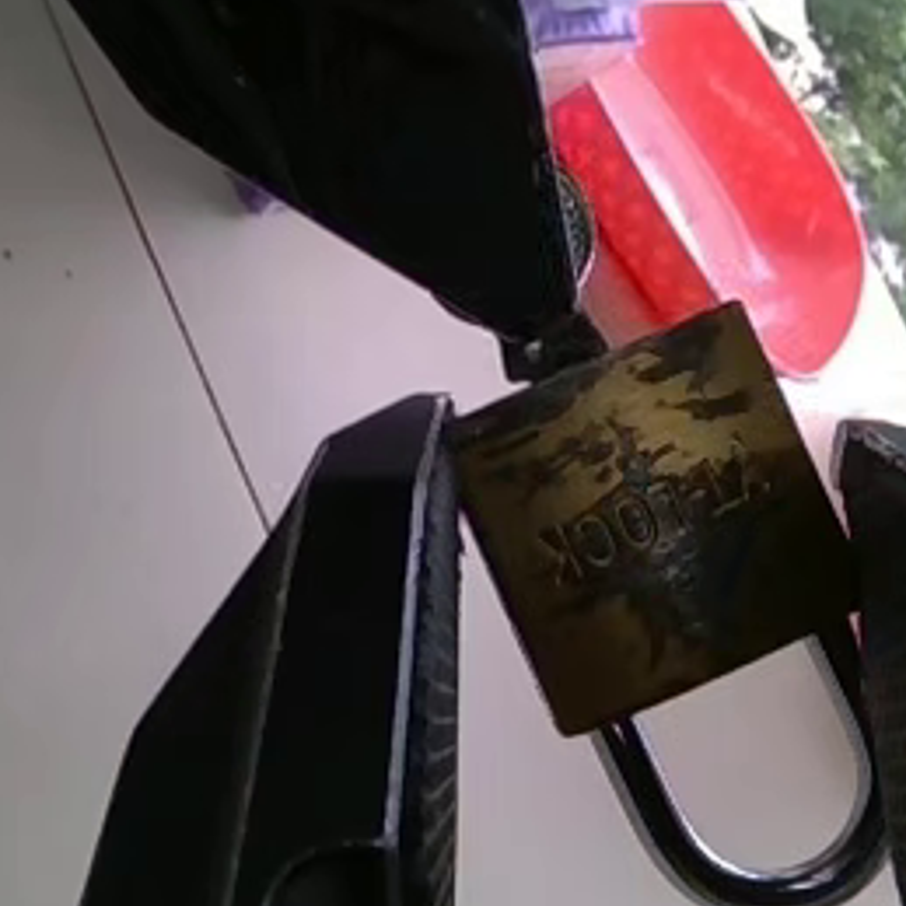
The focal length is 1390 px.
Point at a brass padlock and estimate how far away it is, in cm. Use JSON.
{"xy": [659, 519], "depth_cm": 10.0}
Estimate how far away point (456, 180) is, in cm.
9.4
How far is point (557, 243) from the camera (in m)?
0.10
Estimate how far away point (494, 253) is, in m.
0.10
